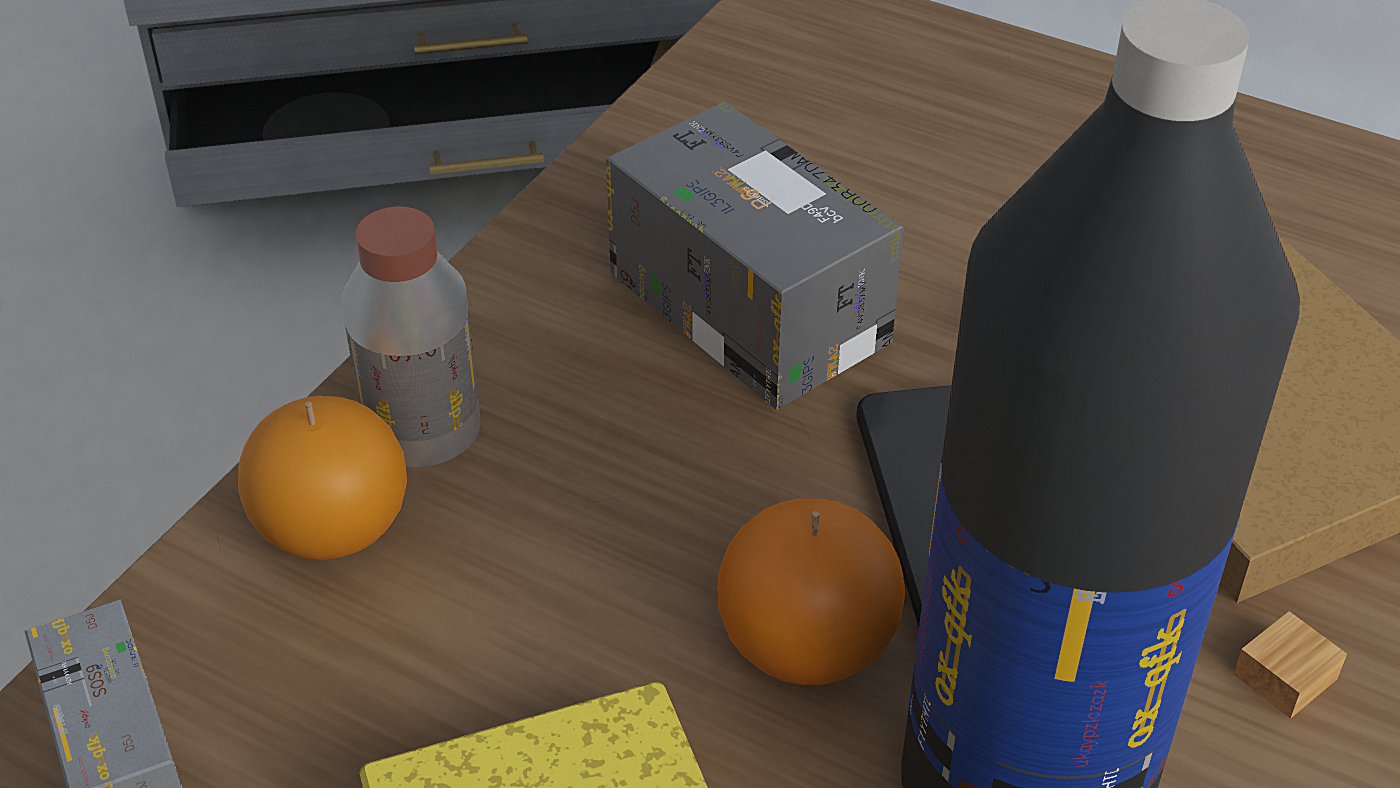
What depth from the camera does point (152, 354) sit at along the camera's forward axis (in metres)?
2.175

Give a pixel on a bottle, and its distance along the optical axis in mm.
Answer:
[411,337], 726 mm

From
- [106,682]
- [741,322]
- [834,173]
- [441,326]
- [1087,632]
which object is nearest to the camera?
[1087,632]

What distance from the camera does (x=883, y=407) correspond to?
0.789 m

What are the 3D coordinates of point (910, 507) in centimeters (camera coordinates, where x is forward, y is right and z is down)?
(74.8, 8.4, 4.5)

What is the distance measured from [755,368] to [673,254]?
62 millimetres

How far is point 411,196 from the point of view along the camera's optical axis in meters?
2.390

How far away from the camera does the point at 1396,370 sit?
0.780 m

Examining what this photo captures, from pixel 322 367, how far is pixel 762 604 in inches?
61.95

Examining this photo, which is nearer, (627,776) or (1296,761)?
(627,776)

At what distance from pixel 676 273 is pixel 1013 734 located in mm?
302

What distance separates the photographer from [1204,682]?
2.284ft

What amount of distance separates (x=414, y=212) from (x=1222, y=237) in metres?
0.358

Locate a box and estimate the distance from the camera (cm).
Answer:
(753,252), 77.1 cm

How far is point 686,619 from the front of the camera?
717 mm

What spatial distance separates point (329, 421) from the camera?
0.710m

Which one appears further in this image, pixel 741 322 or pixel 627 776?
pixel 741 322

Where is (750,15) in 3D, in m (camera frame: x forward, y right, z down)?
(1.020, 0.027, -0.206)

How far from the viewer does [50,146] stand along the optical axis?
246.4 cm
